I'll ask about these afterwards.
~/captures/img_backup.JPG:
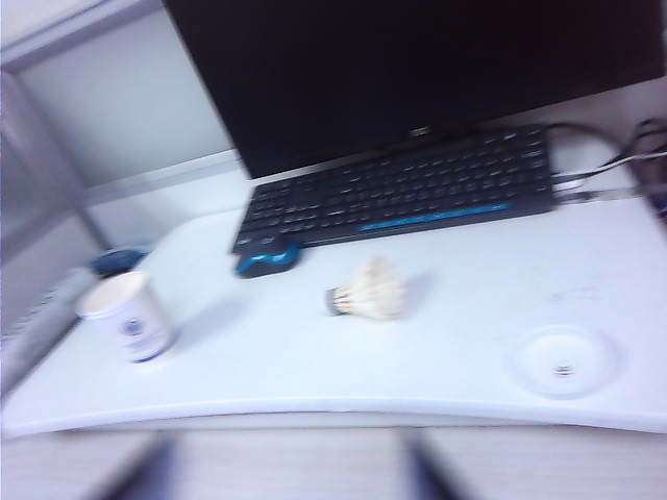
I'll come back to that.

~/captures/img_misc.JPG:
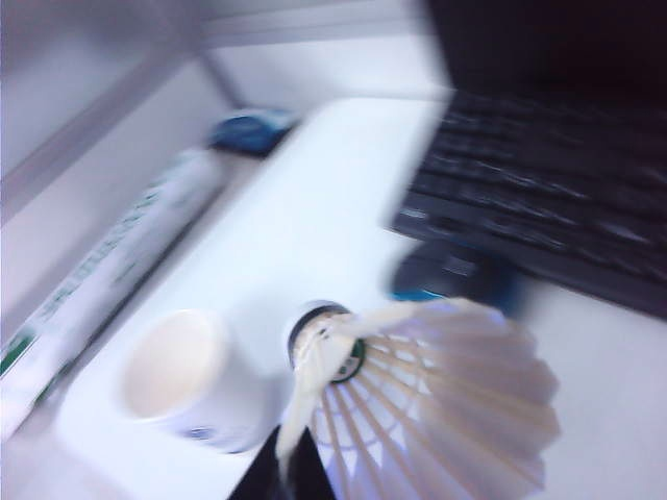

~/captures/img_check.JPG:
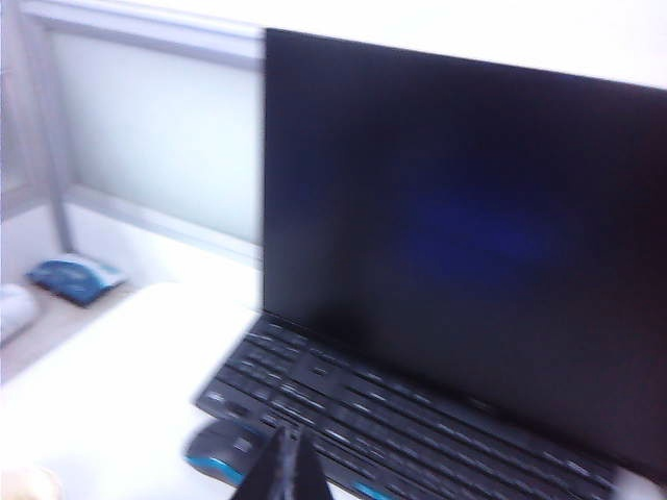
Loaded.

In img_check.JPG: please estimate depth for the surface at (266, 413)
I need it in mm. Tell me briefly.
It's 528 millimeters away.

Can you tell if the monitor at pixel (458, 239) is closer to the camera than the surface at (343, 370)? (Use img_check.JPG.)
Yes.

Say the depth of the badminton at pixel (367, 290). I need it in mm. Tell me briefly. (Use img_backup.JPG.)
Its depth is about 451 millimeters.

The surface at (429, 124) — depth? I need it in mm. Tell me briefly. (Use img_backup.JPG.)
Depth: 606 millimeters.

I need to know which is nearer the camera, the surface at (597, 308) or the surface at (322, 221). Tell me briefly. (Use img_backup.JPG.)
Looks like the surface at (597, 308).

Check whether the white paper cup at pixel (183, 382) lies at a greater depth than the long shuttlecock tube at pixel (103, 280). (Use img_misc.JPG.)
No.

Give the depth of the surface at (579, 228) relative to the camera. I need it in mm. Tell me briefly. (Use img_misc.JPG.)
Somewhere near 304 millimeters.

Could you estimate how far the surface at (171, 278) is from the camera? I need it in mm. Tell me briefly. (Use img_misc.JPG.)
I'd estimate 492 millimeters.

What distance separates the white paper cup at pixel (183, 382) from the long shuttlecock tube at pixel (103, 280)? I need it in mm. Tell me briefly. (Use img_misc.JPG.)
Estimated: 328 millimeters.

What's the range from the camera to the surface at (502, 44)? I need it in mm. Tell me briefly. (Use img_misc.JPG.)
It's about 321 millimeters away.

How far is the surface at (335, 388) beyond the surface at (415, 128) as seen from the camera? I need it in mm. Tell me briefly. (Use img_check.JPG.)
Around 173 millimeters deeper.

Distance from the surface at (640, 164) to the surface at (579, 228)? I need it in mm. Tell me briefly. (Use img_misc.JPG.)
Best guess: 53 millimeters.

